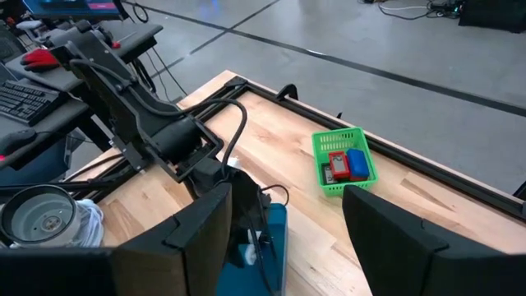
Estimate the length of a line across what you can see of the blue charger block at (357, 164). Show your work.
Physical span ≈ 6.5 cm
Edges: (354, 148), (360, 177)
Span in pixels = sqrt((360 - 354)^2 + (177 - 148)^2) = 30 px
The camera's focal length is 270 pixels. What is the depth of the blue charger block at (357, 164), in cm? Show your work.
Depth = focal length * physical span / span in pixels = 270 * 6.5 / 30 = 58.5 cm
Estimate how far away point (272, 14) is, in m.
3.496
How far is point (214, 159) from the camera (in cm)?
36.3
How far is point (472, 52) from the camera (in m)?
2.180
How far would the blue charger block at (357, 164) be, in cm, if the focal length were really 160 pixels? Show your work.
Depth = focal length * physical span / span in pixels = 160 * 6.5 / 30 = 34.7 cm
